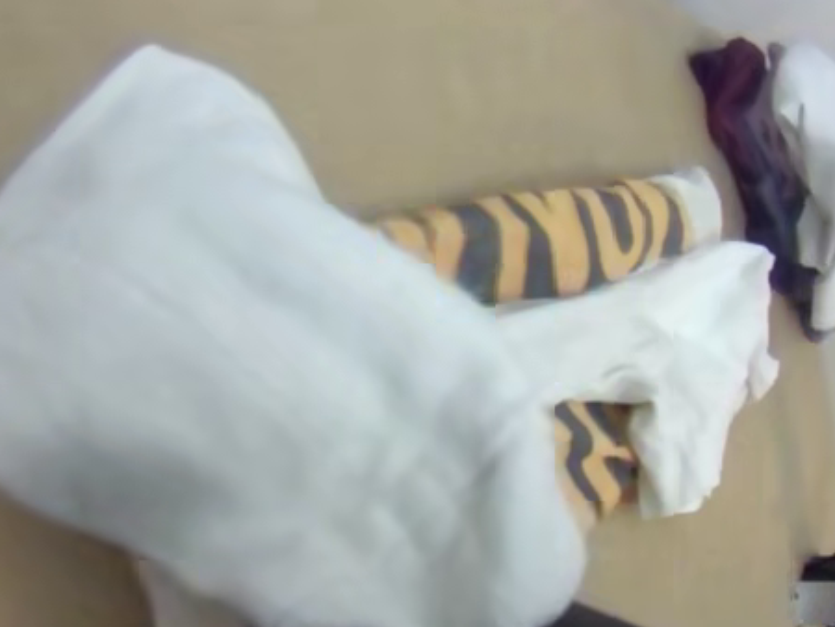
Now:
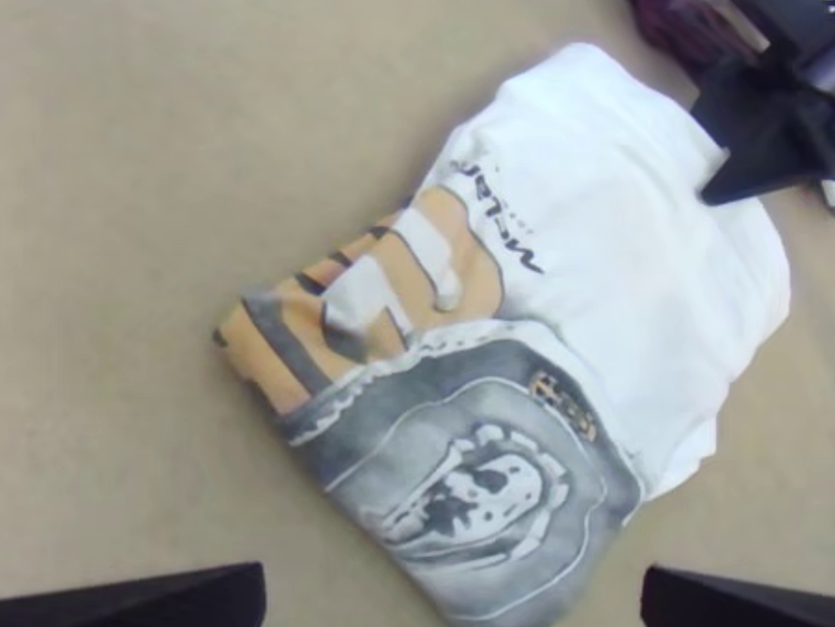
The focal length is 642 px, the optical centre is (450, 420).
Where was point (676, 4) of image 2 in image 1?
[749, 117]
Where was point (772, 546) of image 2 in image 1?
[720, 598]
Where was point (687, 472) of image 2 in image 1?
[698, 507]
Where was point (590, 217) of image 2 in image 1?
[690, 270]
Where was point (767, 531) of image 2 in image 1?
[719, 584]
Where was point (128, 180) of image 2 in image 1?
[336, 70]
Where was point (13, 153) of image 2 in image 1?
out of view
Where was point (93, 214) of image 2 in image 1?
[300, 84]
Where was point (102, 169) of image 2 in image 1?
[315, 48]
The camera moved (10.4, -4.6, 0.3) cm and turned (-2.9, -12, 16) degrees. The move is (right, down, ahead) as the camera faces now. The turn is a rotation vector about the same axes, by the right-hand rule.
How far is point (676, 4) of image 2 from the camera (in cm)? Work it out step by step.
Match in image 1: (749, 117)
Lens distortion: too large to triangulate
Estimated depth ~ 45.6 cm
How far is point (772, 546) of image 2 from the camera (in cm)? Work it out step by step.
Match in image 1: (720, 598)
Lens distortion: too large to triangulate
Estimated depth ~ 40.4 cm
